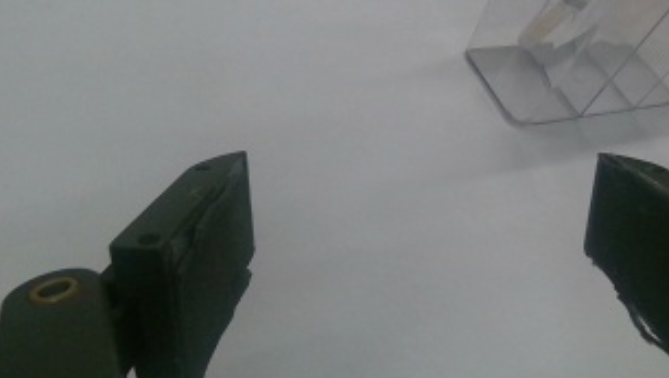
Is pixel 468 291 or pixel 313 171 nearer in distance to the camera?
pixel 468 291

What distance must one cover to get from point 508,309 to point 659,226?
104 mm

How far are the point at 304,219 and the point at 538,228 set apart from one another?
0.323 ft

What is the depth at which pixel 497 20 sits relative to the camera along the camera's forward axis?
0.23 metres

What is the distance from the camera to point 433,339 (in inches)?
6.30

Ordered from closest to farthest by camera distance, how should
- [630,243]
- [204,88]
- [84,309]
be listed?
[84,309] < [630,243] < [204,88]

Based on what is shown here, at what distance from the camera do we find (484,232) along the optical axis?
0.19 metres

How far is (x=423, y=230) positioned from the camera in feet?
0.61

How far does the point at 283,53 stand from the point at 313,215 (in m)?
0.09

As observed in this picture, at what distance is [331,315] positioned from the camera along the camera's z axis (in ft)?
0.52

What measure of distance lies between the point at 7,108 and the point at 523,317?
0.682 feet

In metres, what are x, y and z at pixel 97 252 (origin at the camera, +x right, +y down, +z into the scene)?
(-0.076, 0.020, 0.160)

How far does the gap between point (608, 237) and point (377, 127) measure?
136 mm

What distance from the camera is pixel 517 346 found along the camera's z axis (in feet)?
0.54

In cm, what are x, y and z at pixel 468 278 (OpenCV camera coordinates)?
(5.1, 3.4, 17.6)

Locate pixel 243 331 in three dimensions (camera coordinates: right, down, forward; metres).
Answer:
(-0.028, 0.044, 0.152)

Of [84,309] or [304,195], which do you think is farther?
[304,195]

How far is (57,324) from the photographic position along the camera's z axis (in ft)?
0.19

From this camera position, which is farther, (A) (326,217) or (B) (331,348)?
(A) (326,217)

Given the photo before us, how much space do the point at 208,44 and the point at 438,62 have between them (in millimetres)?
117

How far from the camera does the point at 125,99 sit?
0.653 feet

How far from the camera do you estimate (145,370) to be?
0.229ft

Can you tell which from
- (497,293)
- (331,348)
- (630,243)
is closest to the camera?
(630,243)
